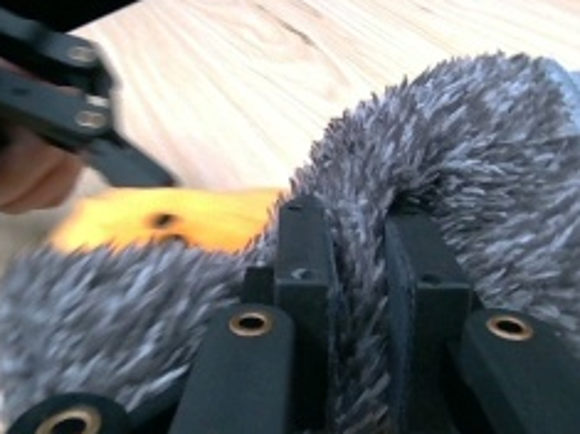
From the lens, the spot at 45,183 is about 23.1 centimetres away.
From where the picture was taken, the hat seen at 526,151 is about 10.8 centimetres away.
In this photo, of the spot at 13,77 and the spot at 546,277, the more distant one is the spot at 13,77.
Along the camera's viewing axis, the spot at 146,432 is 6.5 centimetres out.
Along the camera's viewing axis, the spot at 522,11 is 34.6 centimetres out.
